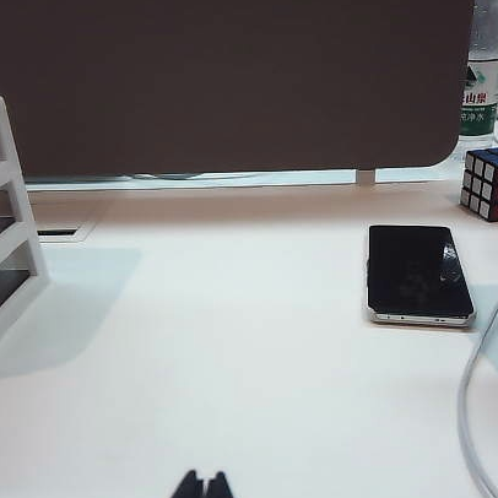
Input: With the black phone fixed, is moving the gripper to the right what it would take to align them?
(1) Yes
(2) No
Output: (1)
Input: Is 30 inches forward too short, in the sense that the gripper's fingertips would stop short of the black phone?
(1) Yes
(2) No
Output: (2)
